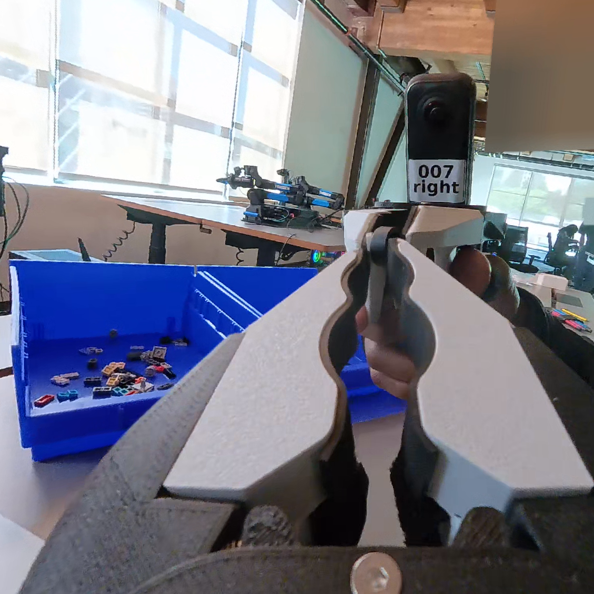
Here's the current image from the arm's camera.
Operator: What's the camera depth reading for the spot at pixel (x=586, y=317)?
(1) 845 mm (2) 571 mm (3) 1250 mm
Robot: 3
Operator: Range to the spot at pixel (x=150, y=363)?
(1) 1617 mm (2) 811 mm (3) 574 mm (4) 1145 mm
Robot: 3
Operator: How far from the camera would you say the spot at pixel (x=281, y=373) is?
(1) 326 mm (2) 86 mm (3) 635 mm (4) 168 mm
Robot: 2
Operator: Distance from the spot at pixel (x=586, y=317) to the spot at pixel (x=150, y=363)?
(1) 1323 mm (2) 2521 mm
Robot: 1
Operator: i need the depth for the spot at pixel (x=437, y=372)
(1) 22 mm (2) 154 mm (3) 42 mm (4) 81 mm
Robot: 4
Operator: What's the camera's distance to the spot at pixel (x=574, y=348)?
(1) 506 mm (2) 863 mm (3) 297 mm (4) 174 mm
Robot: 3
